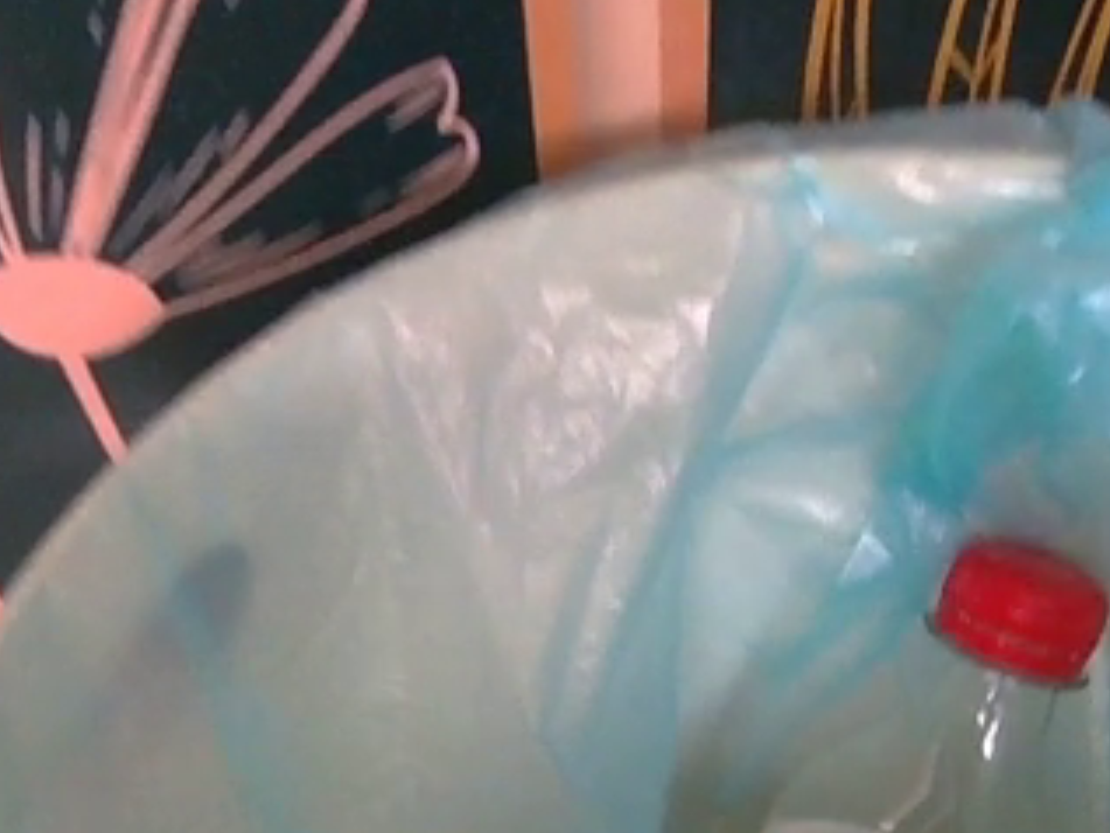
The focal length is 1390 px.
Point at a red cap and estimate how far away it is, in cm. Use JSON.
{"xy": [1020, 610], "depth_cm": 25.5}
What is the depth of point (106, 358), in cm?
33.5
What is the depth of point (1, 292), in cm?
31.4
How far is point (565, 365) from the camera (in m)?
0.238
